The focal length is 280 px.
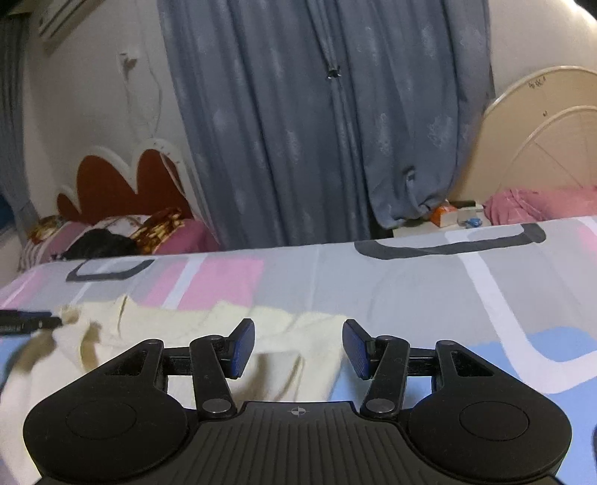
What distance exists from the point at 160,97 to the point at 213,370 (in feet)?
4.873

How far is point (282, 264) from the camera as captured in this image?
0.316m

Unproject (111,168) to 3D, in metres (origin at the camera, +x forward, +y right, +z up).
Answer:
(1.300, -1.083, 0.515)

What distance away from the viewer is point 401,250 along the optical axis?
28.8 cm

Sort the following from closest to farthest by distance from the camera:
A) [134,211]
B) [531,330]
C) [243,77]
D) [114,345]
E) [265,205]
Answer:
[531,330] → [114,345] → [243,77] → [265,205] → [134,211]

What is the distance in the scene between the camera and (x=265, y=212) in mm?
1208

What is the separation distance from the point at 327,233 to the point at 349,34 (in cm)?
85.8

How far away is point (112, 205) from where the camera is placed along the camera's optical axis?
140.5 centimetres

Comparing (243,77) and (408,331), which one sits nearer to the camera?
(408,331)

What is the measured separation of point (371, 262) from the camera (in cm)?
28.1

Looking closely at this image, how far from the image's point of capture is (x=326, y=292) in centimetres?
25.5

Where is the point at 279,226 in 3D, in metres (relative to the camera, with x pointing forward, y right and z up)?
(1.244, -0.083, 0.137)

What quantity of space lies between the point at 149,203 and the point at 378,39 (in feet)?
4.435

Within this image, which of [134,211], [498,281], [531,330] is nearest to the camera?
[531,330]

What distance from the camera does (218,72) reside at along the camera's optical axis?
911 mm

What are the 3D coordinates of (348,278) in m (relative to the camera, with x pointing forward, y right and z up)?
(0.266, 0.049, -0.020)

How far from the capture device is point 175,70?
0.931 metres

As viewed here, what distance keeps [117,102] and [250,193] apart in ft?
3.252

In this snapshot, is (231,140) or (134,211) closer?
(231,140)

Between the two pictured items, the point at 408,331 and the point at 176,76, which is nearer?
the point at 408,331

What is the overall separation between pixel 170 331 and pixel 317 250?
0.185m

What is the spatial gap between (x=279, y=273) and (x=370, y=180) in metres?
0.835

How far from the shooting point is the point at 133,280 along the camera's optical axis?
359 mm
